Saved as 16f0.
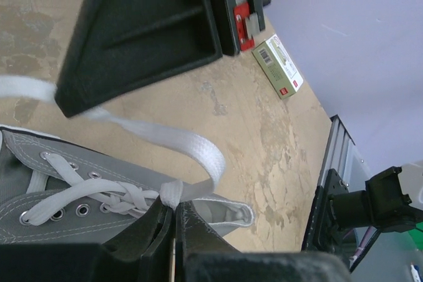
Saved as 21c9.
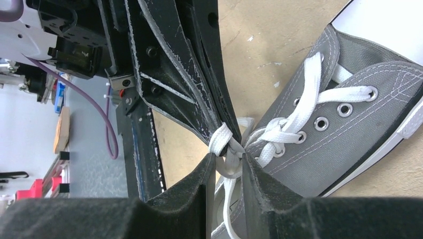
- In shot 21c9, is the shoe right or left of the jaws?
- Right
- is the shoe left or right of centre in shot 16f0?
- Left
